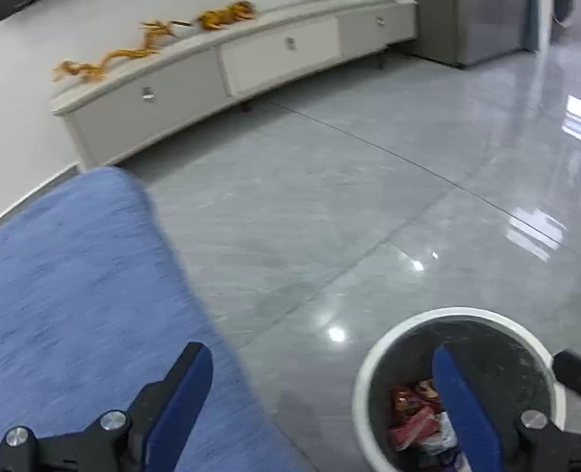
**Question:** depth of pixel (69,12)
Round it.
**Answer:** 102 centimeters

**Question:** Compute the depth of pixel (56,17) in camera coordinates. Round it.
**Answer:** 100 centimeters

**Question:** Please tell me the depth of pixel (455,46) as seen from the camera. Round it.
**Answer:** 163 centimeters

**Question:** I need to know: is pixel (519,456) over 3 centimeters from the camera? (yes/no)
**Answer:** yes

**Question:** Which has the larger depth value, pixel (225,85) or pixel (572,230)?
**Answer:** pixel (225,85)

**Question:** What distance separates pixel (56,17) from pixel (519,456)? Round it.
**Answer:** 162 centimeters

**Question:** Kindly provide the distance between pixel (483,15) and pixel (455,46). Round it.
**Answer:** 30 centimeters

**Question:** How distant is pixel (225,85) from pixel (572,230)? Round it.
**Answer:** 131 centimeters

